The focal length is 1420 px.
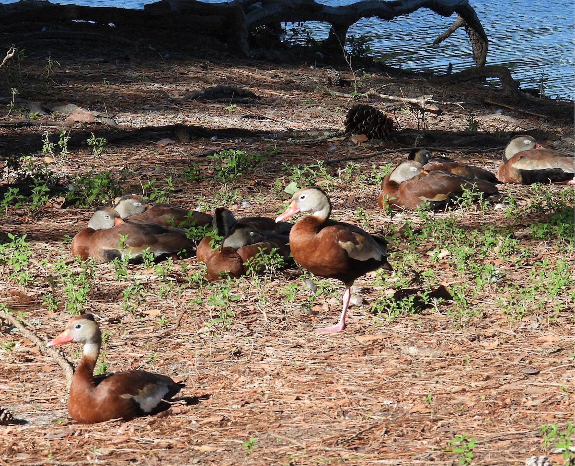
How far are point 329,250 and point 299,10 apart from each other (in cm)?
2230

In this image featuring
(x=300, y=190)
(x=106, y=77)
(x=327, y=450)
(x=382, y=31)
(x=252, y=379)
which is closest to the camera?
(x=327, y=450)

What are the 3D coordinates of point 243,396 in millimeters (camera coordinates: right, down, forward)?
(-247, 925, 7988)

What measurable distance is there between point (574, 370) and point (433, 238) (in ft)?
17.0

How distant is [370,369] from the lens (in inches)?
334

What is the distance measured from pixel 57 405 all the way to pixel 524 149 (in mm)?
9728

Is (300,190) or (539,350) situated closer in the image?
(539,350)

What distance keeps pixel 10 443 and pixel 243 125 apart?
46.7 feet

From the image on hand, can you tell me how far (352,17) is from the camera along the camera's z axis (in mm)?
32500

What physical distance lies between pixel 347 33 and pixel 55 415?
1389 inches

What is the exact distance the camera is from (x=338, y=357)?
8953 millimetres

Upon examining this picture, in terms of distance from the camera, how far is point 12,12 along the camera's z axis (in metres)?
28.0

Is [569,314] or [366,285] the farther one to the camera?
[366,285]

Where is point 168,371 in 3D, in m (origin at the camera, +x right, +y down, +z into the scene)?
(-0.73, 0.85, 8.70)

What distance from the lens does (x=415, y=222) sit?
14.0m

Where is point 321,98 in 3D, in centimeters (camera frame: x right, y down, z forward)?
(59, -235, 2480)

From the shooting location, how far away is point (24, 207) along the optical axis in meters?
14.8

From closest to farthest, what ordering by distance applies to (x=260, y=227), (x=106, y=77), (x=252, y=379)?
(x=252, y=379) → (x=260, y=227) → (x=106, y=77)

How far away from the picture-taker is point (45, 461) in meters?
6.84

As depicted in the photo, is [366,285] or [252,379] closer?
[252,379]

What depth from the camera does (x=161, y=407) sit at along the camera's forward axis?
7.75 meters

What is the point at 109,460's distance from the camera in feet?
22.4

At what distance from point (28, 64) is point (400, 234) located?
563 inches
